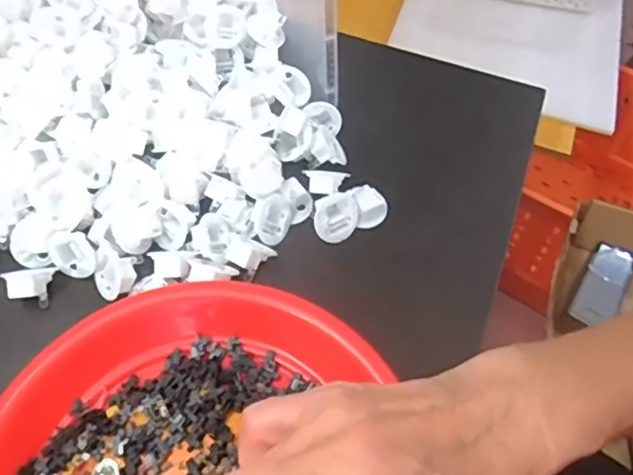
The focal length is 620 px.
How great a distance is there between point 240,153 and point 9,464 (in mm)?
219

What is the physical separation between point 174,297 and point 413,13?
71.8cm

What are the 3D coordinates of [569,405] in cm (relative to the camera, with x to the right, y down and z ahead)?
(10.3, 6.7, 26.2)

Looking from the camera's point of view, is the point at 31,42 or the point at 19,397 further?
the point at 31,42

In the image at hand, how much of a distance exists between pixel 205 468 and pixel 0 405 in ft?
0.381

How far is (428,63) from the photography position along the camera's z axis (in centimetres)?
50.6

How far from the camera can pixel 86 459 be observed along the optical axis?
33.4 cm

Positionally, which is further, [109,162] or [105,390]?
[109,162]

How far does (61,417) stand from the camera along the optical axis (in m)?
0.345

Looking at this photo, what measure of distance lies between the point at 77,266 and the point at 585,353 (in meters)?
0.294

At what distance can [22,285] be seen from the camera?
0.372 meters

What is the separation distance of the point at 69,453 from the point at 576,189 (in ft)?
4.368

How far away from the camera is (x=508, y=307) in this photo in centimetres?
122.8

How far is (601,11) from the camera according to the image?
0.917m

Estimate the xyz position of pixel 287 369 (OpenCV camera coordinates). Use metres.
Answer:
(-0.017, 0.075, 0.364)

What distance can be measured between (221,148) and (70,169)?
9.9cm

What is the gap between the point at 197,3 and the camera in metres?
0.471

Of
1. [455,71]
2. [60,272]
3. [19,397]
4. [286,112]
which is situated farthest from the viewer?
[455,71]

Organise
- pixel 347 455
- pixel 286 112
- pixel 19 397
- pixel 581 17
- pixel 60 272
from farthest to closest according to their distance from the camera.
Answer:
pixel 581 17 > pixel 286 112 > pixel 60 272 > pixel 19 397 > pixel 347 455

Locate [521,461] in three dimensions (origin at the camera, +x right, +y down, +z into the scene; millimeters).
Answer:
(77, 83, 243)

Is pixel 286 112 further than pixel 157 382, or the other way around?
pixel 286 112

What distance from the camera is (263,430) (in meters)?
0.254

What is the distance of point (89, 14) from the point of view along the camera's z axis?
44.7 cm
